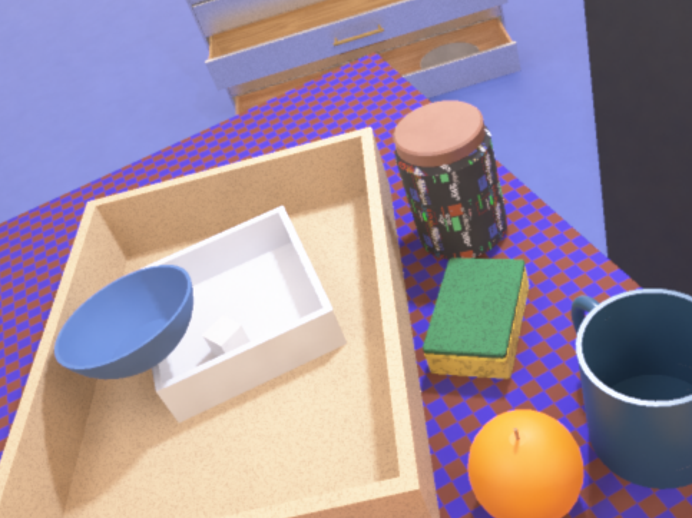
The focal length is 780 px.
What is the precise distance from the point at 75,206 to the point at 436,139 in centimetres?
51.6

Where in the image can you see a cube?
(225,336)

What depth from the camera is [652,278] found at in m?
1.343

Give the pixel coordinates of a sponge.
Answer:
[477, 318]

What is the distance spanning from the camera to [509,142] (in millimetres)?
2055

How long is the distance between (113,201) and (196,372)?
25.1cm

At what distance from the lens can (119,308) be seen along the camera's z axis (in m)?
0.690

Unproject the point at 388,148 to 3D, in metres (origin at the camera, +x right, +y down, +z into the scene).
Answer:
(0.048, -0.124, 0.864)

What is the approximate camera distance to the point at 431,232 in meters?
0.685

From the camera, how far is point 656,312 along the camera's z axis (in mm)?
511

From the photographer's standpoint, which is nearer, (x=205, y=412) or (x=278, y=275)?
(x=205, y=412)

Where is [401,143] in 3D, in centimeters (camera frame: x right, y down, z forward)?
(4.6, -9.6, 64.4)

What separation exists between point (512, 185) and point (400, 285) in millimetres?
179

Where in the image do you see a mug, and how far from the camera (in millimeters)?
[655, 367], 551 millimeters

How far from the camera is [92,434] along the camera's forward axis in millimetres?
678

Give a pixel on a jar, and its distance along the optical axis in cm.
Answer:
(450,179), 63.5 cm

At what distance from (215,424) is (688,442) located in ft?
1.185

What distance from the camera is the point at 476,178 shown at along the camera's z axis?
2.105 ft

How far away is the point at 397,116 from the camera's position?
2.968 feet
